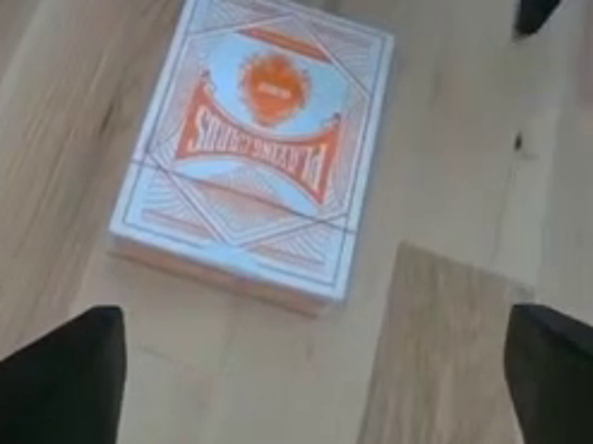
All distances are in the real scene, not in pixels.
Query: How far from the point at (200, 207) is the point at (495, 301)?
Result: 9.8 cm
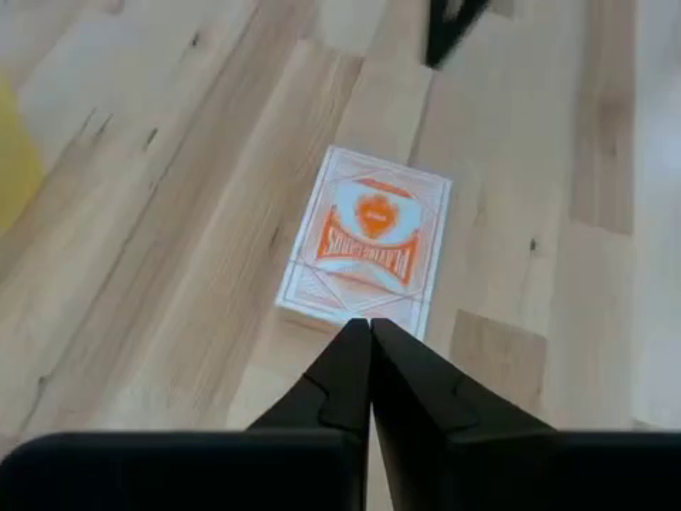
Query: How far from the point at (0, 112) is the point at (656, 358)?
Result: 31.8 cm
